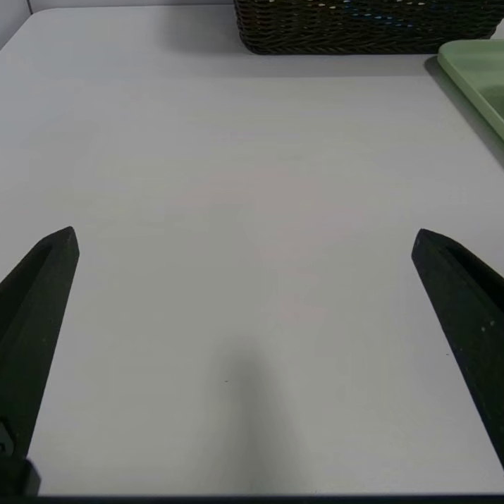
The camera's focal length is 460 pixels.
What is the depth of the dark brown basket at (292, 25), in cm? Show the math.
True span ≈ 23.7 cm
Edge pixels: (238, 25), (497, 25)
Span in pixels = 497 - 238 = 259 px
Depth = focal length * true span / span in pixels = 460 * 23.7 / 259 = 42.1 cm
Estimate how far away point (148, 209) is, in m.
0.28
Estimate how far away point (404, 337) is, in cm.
20.8
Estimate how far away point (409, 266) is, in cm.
23.9
